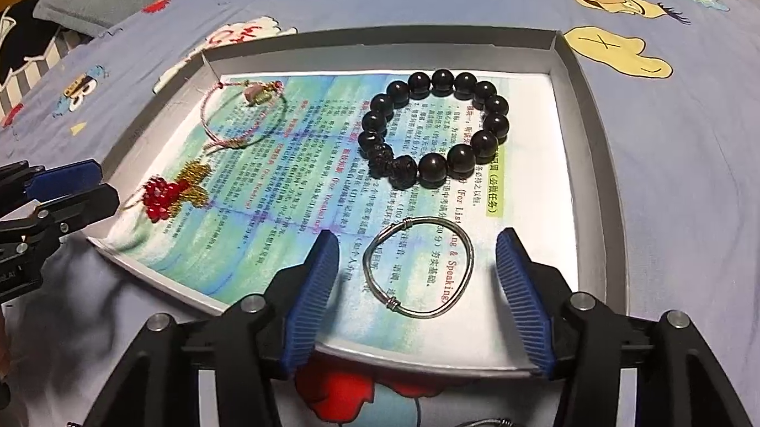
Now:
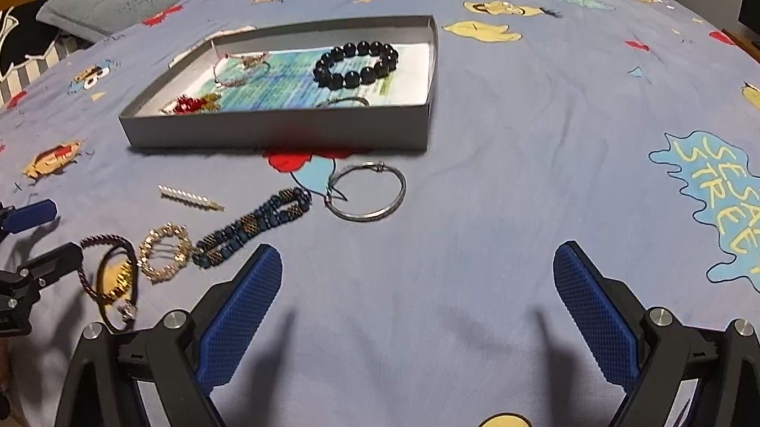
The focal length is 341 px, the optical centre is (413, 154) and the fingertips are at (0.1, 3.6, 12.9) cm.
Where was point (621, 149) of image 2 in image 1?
out of view
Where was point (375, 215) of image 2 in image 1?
out of view
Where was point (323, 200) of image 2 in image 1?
out of view
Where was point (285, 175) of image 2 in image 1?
out of view
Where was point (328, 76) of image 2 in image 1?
[388, 159]
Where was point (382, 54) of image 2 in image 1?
[482, 105]
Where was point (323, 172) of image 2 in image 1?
out of view
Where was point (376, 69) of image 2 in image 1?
[476, 148]
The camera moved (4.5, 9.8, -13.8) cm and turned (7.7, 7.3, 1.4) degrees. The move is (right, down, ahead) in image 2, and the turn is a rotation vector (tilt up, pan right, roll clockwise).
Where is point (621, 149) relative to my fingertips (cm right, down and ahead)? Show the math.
Match in image 1: out of view, so can't triangulate
Estimated depth: about 21.6 cm
Right of the camera: about 15.2 cm
Down from the camera: about -0.3 cm
From the fingertips = (right, down, depth) - fingertips = (15.2, -0.3, 21.6) - (0.1, 3.6, 12.9) = (15.1, -3.9, 8.7) cm
Between the fingers? no
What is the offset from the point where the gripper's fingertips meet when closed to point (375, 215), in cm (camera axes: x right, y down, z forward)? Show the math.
Match in image 1: out of view, so can't triangulate
Estimated depth: about 18.2 cm
Right of the camera = (x - centre x) * depth / focal length = (375 - 413) * 18.2 / 341 = -2.0 cm
Down from the camera = (y - centre y) * depth / focal length = (215 - 154) * 18.2 / 341 = 3.3 cm
From the fingertips = (right, down, depth) - fingertips = (-2.0, 3.3, 18.2) - (0.1, 3.6, 12.9) = (-2.1, -0.3, 5.3) cm
Between the fingers? no
